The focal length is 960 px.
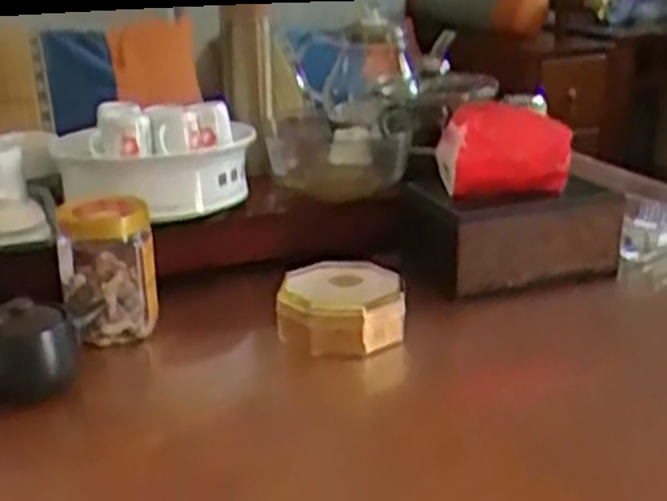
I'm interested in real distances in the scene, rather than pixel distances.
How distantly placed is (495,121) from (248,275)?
32.2 cm

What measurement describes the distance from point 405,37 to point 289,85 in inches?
7.80

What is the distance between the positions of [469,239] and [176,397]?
1.145ft

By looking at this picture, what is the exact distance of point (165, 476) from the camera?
38.67 inches

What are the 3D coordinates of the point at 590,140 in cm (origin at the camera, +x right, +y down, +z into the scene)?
(59.3, -25.4, 223.3)

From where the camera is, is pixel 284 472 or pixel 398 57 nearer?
pixel 284 472

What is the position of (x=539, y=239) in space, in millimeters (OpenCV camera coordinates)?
(222, -12, 1037)

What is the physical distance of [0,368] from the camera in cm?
78.8

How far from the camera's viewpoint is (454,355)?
0.95m

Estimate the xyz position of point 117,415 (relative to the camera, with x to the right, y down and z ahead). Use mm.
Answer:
(-209, 159, 918)

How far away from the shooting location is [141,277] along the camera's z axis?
3.100ft

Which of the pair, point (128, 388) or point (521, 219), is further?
point (521, 219)

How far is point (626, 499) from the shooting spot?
2.229ft

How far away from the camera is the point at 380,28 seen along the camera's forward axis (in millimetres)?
1375

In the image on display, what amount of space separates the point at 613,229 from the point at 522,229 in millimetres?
110

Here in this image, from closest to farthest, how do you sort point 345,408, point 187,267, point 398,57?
1. point 345,408
2. point 187,267
3. point 398,57

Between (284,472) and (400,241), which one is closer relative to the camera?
(284,472)

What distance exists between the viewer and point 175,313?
0.98m

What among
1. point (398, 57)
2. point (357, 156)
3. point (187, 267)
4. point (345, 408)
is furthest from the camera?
point (398, 57)

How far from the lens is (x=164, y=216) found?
1048 mm

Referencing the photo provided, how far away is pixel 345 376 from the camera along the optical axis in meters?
0.90

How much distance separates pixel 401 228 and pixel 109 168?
1.092 feet

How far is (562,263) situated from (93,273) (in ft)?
1.64
